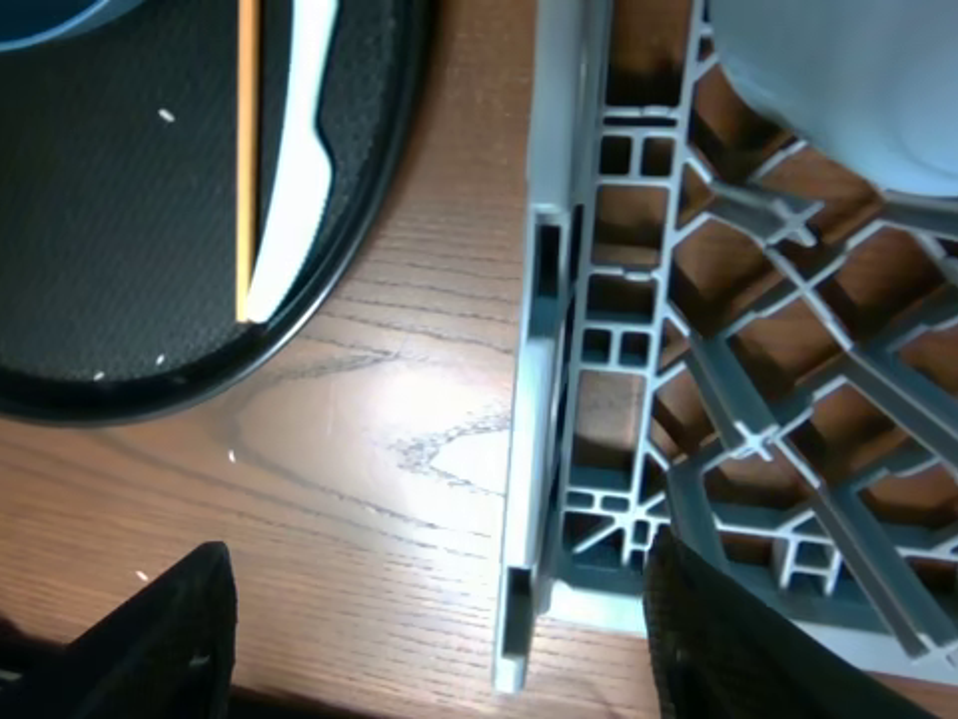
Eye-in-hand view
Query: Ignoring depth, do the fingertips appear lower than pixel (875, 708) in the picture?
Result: no
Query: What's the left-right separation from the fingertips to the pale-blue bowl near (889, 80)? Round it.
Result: right: 0.09 metres
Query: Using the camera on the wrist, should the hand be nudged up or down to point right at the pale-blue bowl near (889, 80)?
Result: up
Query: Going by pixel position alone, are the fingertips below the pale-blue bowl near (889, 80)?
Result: yes
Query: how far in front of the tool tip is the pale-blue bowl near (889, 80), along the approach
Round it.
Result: 0.07 metres
